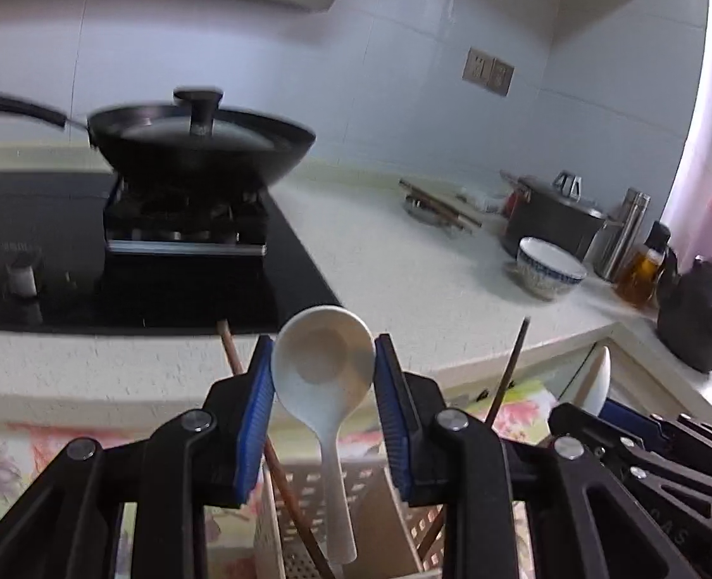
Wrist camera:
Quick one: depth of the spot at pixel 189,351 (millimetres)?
Approximately 322 millimetres
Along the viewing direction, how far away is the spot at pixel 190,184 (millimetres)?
Approximately 407 millimetres
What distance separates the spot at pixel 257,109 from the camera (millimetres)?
Approximately 731 millimetres
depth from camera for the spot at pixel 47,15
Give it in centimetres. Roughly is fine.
Approximately 42 centimetres
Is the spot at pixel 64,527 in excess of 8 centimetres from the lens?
No
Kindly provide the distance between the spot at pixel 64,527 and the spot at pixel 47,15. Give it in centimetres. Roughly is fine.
Approximately 84 centimetres
